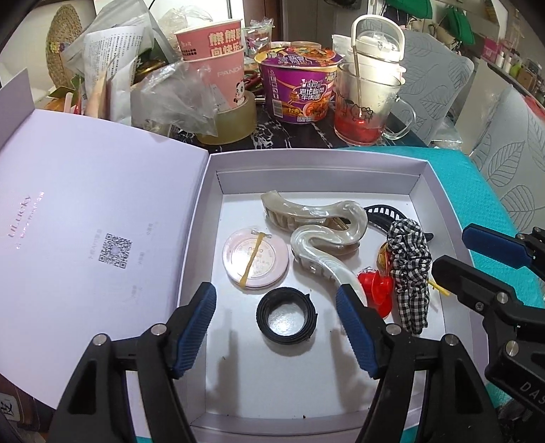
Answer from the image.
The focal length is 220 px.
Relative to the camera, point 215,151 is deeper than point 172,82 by 143 mm.
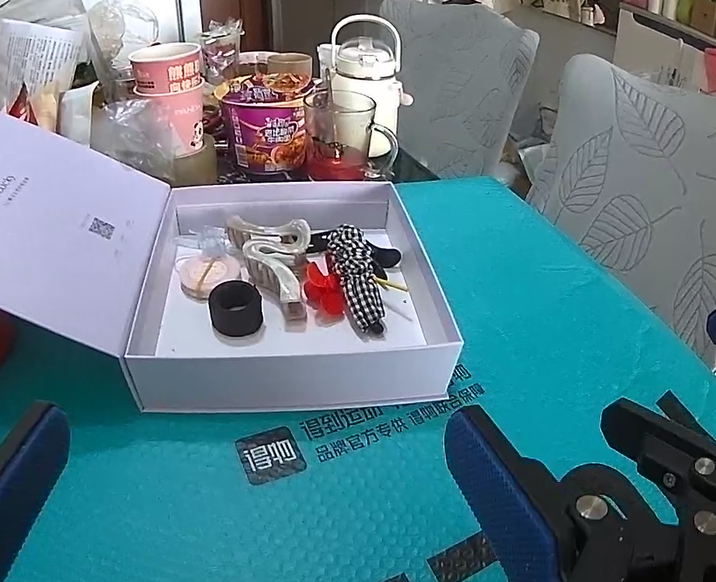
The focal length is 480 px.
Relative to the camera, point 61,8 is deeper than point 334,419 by 131 mm.
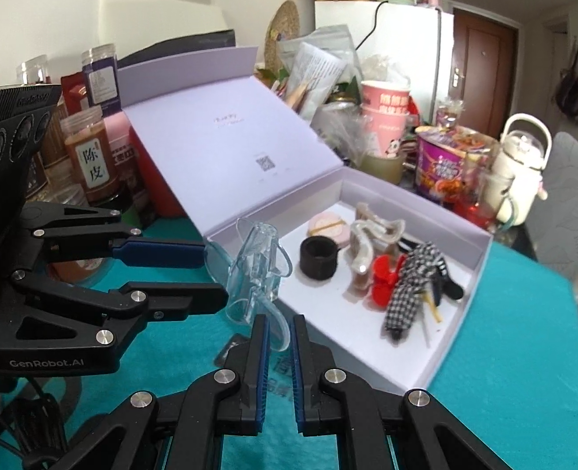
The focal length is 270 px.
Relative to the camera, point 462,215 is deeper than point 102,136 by 91 mm.
